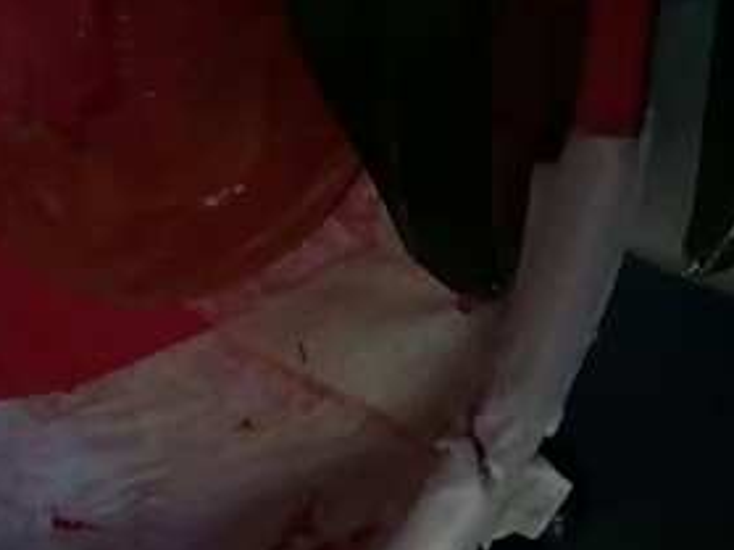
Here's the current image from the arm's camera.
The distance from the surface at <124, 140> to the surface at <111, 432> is 1.4 inches.
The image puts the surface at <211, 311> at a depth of 5.1 inches.
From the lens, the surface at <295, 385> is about 4.9 inches away.
